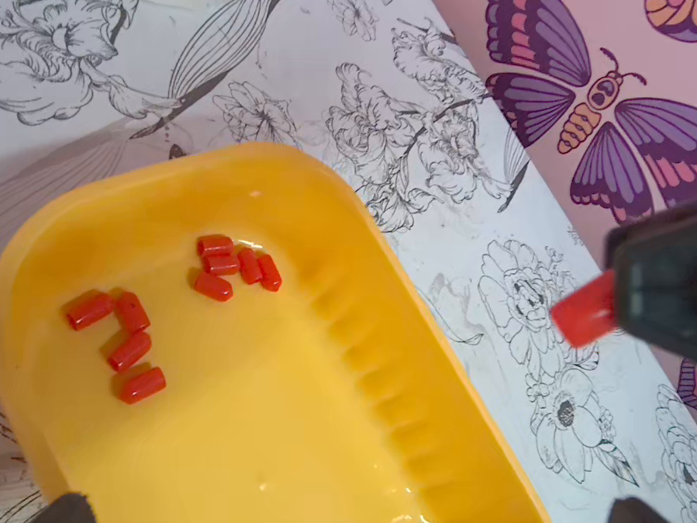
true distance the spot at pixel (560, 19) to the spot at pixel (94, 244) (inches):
20
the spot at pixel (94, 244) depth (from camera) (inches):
8
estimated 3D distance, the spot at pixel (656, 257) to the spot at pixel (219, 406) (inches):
8
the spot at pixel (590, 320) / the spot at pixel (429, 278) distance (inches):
11
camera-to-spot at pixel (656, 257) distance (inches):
4
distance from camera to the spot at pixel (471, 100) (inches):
20
